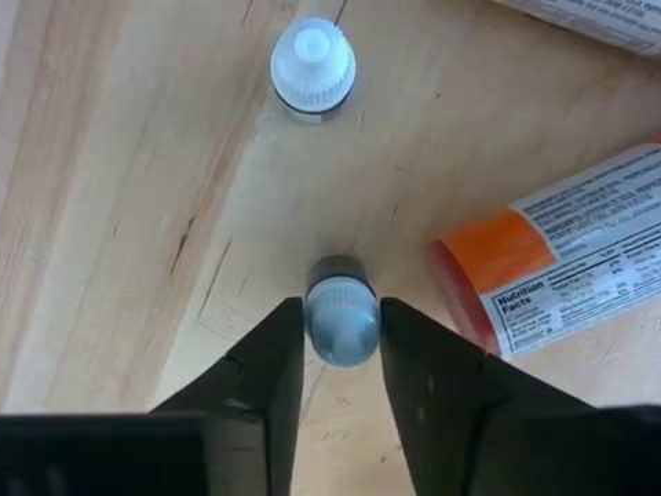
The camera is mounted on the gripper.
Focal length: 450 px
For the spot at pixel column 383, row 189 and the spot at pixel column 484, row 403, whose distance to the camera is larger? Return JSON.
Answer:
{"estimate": "spot at pixel column 383, row 189"}
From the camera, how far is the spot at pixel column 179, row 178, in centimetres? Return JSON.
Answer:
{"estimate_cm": 12.6}
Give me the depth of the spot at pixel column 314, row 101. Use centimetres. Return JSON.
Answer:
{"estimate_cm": 9.3}
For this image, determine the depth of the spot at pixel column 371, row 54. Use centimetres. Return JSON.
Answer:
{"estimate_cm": 12.1}
